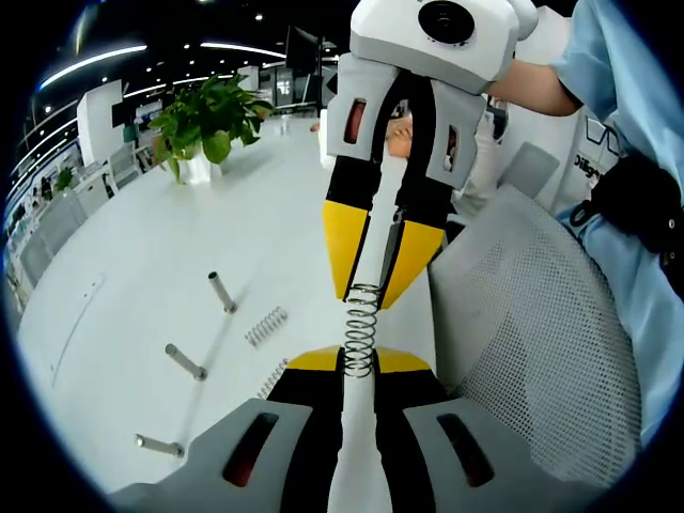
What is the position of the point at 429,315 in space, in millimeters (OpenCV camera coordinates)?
(90, 76, 244)

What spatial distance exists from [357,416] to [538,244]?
9.00 inches

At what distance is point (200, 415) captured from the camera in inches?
5.38

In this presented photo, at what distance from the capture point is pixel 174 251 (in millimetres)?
311

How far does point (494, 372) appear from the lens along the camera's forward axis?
0.16 metres

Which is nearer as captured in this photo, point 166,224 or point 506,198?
point 506,198

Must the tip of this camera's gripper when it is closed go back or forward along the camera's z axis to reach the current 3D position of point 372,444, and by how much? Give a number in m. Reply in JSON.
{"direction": "forward", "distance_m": 0.023}

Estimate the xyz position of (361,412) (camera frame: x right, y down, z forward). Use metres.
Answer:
(0.009, 0.143, 0.163)

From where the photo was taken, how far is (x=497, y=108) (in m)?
1.59

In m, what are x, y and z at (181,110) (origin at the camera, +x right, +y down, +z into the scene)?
(-0.430, -0.354, 0.365)

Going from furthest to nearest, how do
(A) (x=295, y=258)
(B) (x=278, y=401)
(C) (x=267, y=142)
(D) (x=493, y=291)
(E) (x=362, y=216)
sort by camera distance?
(C) (x=267, y=142) > (A) (x=295, y=258) > (D) (x=493, y=291) > (E) (x=362, y=216) > (B) (x=278, y=401)

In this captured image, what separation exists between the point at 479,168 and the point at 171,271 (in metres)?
0.96

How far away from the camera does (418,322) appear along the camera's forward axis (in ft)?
0.78

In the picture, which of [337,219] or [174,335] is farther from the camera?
[174,335]

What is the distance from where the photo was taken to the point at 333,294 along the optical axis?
0.27 meters

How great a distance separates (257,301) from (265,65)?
6.33 metres

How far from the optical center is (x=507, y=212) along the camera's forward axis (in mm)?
200

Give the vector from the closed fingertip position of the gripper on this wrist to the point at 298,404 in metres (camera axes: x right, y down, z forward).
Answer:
(-0.021, -0.008, -0.055)

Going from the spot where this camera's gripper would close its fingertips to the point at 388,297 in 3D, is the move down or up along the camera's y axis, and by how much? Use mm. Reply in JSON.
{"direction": "up", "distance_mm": 34}

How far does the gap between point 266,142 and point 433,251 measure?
981mm

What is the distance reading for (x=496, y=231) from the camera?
0.690ft

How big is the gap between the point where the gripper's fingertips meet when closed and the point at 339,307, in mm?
139

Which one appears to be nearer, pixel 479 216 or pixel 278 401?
pixel 278 401

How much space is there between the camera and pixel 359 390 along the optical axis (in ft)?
0.59

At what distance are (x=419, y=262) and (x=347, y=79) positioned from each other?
100 millimetres

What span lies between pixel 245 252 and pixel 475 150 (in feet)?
1.05

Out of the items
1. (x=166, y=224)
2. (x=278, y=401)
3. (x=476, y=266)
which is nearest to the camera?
(x=278, y=401)
